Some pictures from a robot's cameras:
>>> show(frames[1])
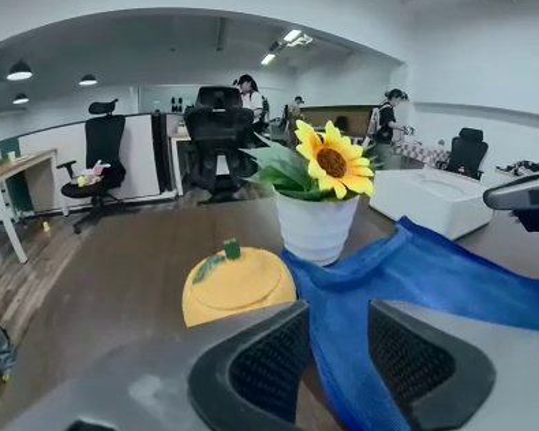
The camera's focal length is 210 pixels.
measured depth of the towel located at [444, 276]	20 cm
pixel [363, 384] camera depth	12 cm
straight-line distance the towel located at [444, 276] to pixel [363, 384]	18 cm
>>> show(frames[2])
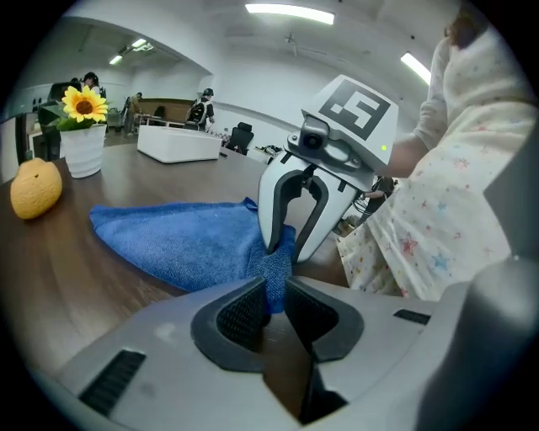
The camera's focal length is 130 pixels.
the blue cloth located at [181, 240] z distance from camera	12 cm
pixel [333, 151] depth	11 cm
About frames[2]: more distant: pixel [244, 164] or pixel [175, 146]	pixel [244, 164]
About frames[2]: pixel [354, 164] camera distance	11 cm
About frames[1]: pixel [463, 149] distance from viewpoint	179 cm
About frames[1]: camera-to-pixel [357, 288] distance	21 cm
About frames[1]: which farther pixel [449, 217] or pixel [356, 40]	pixel [356, 40]
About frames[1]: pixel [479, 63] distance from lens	128 cm
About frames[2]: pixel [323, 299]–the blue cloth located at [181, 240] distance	15 cm
